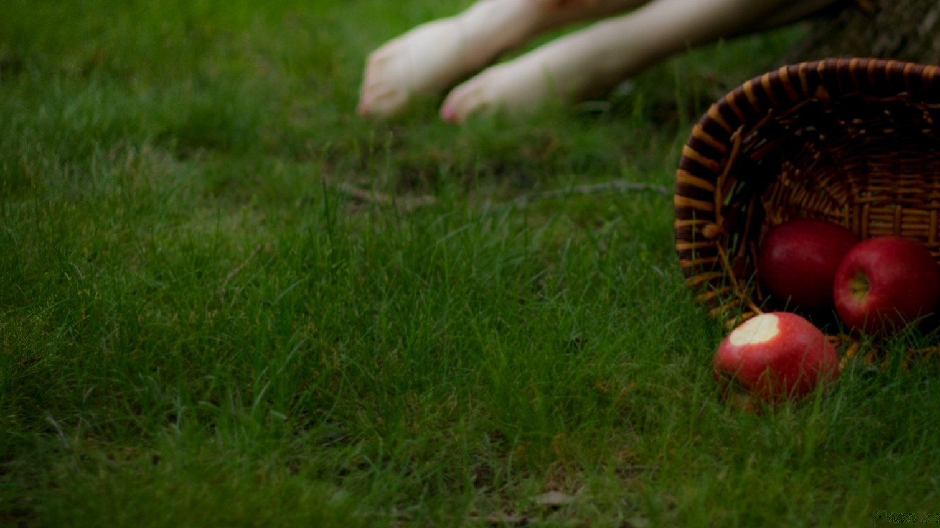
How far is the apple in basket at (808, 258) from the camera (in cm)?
316.5
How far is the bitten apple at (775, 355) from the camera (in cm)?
303.7
